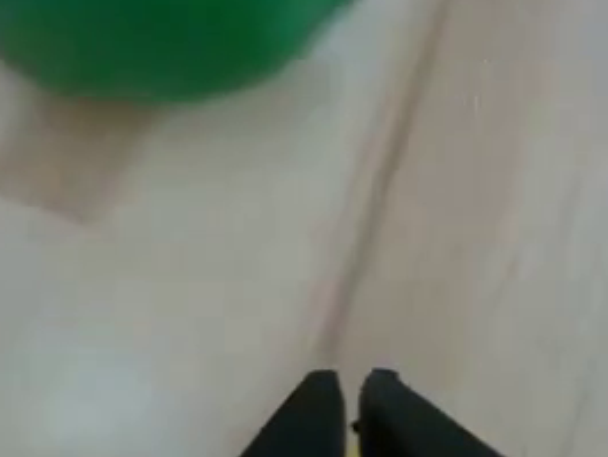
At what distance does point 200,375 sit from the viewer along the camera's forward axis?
0.544 feet

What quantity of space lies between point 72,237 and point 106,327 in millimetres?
23

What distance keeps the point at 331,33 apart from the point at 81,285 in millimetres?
89

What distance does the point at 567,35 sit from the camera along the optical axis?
0.658ft

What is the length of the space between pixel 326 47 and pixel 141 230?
6.6 centimetres

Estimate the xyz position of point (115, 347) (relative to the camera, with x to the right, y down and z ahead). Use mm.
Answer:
(-43, 27, 166)

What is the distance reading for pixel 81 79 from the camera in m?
0.156

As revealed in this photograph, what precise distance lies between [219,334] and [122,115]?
5.8 cm

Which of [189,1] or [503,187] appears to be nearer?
[189,1]

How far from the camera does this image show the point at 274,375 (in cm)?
16.7

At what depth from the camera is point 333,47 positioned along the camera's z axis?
0.635 ft

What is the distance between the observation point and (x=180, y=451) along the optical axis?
16.0 centimetres

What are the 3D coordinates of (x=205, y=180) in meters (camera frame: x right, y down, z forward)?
(-0.024, -0.011, 0.180)

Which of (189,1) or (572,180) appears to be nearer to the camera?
(189,1)

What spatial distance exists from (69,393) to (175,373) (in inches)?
0.93

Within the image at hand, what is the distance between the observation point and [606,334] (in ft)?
0.581

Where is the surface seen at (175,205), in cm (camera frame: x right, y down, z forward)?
(-3.0, -0.5, 17.7)

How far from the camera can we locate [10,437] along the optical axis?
0.519 feet

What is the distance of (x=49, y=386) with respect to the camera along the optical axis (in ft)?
0.532

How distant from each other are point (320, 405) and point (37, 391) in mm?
95
